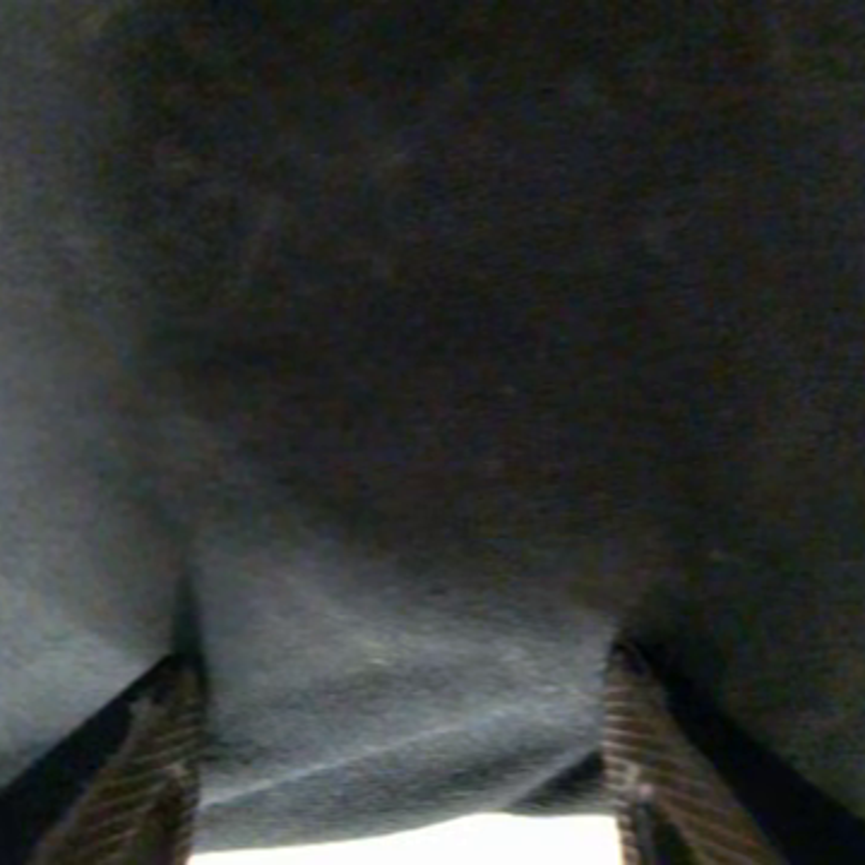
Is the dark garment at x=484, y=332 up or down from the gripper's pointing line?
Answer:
up
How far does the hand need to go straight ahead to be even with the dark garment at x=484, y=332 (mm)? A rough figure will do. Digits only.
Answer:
13
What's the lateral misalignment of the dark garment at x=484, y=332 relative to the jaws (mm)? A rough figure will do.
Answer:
10 right
